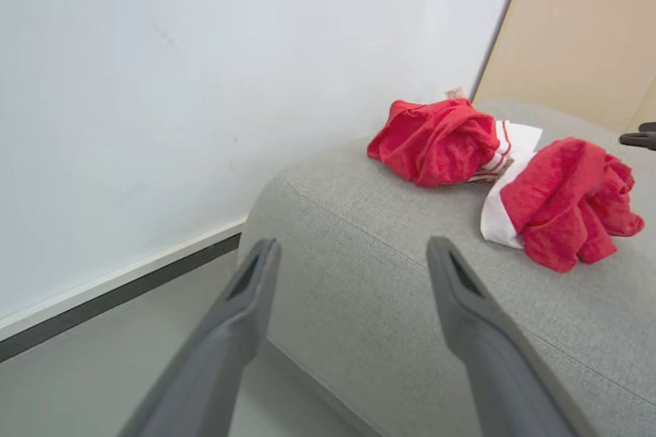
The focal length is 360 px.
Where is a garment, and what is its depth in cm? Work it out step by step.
Pixel: (558, 198)
Edge pixels: (503, 175), (633, 234)
Size in the image = sqrt((633 - 503)^2 + (234 - 175)^2) = 143 px
Actual size ≈ 15.4 cm
Depth = focal length * actual size / size in the image = 360 * 15.4 / 143 = 38.8 cm
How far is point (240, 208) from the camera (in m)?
0.768
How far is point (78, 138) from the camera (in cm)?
45.3
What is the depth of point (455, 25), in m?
1.165
